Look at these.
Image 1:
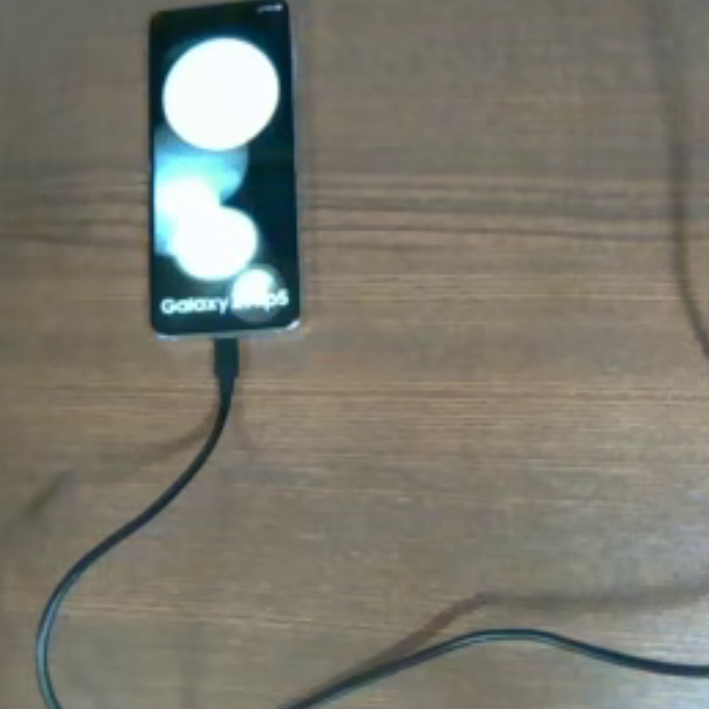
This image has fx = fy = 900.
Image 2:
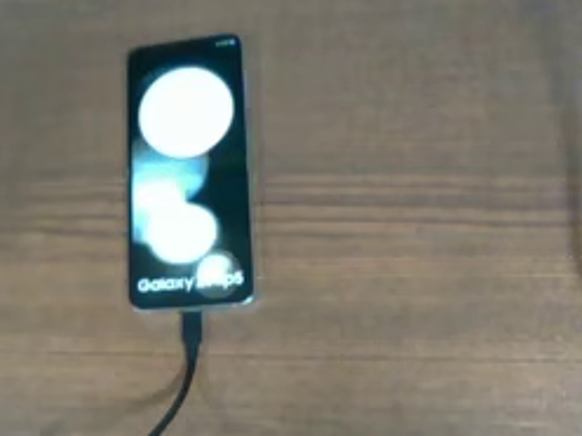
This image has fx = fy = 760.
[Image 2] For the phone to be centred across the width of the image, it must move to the right.
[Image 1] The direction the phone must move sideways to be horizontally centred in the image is right.
